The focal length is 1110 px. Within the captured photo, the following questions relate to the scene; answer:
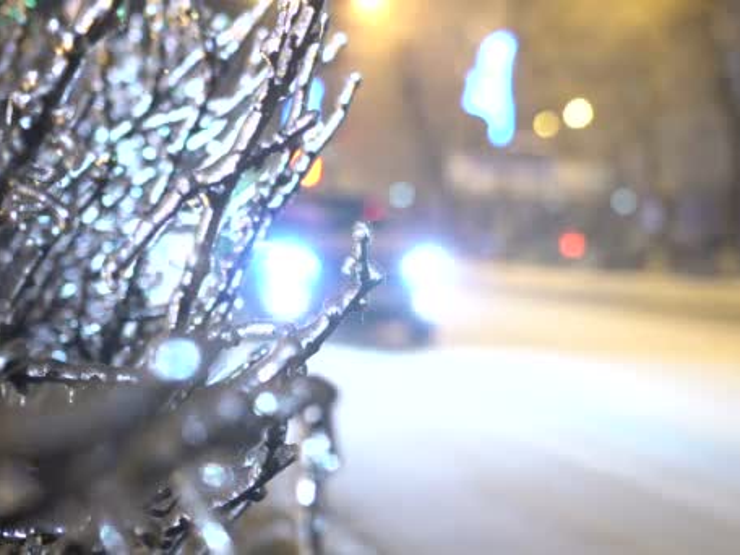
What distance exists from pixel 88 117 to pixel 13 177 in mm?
1458

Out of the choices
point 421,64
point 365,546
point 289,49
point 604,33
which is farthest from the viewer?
point 421,64

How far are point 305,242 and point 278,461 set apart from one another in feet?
33.3

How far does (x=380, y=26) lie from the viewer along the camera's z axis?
23101 mm

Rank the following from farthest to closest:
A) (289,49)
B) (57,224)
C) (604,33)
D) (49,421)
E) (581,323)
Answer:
(604,33) → (581,323) → (57,224) → (289,49) → (49,421)

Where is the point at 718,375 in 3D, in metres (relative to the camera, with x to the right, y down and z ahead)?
(4.22, 1.19, 13.51)

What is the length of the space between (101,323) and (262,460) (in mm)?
1022

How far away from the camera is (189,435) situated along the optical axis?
5.68 feet

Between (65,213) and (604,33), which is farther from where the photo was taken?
(604,33)

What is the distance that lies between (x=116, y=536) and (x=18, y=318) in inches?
55.4

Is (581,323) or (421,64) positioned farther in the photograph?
(421,64)

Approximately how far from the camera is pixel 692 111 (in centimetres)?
3688

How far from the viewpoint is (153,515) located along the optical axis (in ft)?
8.16

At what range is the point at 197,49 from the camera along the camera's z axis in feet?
11.9

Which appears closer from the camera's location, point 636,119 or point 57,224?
point 57,224

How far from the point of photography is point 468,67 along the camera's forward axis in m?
37.4

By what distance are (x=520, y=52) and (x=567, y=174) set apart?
663cm

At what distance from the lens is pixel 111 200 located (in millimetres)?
3237

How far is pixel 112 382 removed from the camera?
2.15 metres

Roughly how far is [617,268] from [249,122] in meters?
35.0

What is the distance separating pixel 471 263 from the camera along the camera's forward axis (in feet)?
126

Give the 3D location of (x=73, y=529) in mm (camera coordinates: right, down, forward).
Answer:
(-563, 479, 2096)

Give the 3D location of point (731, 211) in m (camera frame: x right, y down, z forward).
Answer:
(10.27, -1.87, 31.73)
